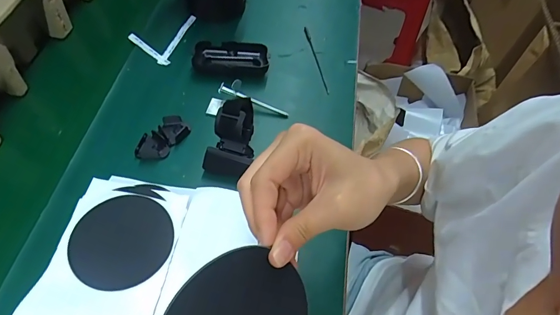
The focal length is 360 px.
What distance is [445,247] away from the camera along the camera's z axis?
0.310 m

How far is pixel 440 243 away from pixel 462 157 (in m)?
0.078

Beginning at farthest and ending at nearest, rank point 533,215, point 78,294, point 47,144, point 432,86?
point 432,86 > point 47,144 > point 78,294 > point 533,215

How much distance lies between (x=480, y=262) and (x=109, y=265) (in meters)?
0.319

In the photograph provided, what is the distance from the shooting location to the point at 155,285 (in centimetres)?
32.9

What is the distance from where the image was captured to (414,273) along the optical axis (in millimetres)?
484

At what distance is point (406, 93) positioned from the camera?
3.824ft

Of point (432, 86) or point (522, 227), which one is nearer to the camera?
point (522, 227)

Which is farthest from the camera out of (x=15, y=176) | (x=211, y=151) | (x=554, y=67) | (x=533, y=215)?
(x=554, y=67)

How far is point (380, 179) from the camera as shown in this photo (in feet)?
0.812

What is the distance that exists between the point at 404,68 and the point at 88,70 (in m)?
0.874

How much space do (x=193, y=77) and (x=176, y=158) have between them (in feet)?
0.457

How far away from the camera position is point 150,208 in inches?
14.58

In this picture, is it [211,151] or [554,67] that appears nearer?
[211,151]

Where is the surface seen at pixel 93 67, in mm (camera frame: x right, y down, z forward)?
(-333, -161, 647)

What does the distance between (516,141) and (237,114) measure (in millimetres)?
264

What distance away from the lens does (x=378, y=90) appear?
2.943 ft

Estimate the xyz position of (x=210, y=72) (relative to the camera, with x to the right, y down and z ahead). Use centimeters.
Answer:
(-10.2, -12.4, 53.1)

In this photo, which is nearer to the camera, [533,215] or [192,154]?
[533,215]

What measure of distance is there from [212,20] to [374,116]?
1.450 ft

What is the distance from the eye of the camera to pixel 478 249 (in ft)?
0.912

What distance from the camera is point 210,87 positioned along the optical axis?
0.516 meters

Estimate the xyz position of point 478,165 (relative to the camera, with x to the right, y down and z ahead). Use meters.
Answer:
(0.154, 0.006, 0.282)
